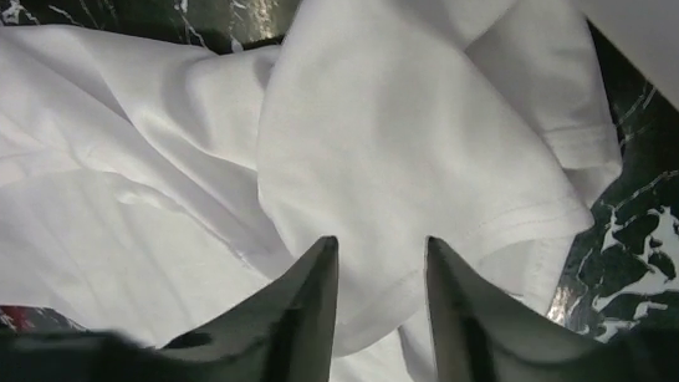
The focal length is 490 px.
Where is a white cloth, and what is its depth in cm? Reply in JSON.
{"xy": [159, 176], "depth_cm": 22.7}
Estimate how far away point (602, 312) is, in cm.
20.9
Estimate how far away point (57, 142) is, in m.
0.247
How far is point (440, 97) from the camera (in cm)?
17.0
